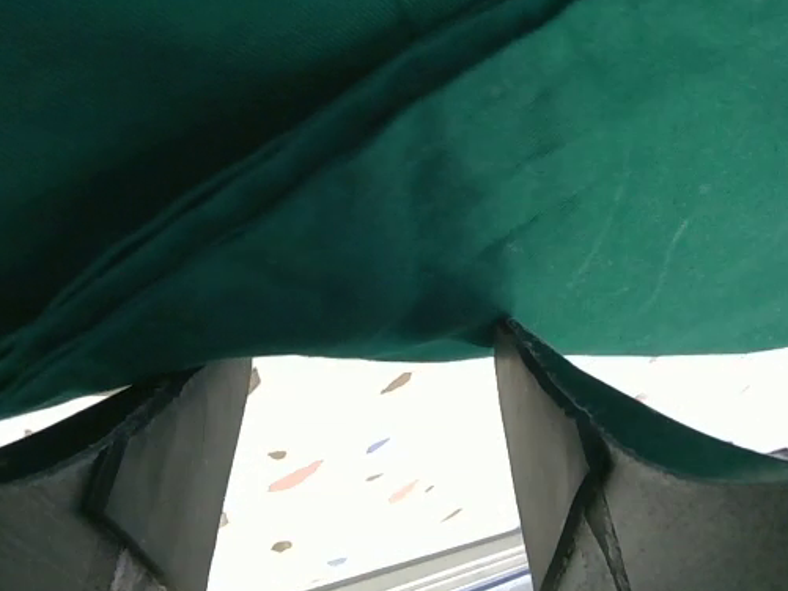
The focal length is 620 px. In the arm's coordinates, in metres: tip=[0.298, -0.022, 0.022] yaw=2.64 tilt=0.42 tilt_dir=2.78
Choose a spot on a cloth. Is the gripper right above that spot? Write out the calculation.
Cloth: pixel (247, 99)
Going straight down, the gripper lands at: (372, 327)
Offset right in the picture ≈ -0.018 m
Offset up in the picture ≈ 0.063 m
Picture right, in the arm's axes = (cos(yaw), sin(yaw)) = (cos(2.64), sin(2.64)) = (-0.877, 0.481)
Picture up, in the arm's axes = (-sin(yaw), cos(yaw)) = (-0.481, -0.877)
Move = offset right × picture right + offset up × picture up = -0.018 × (-0.877, 0.481) + 0.063 × (-0.481, -0.877) = (-0.015, -0.064) m
Goal = tip + move = (0.298, -0.022) + (-0.015, -0.064) = (0.283, -0.086) m
Distance to move = √((-0.015)² + (-0.064)²) = 0.066 m
Lined up (within 0.02 m)? 0.066 ≥ 0.02, so no
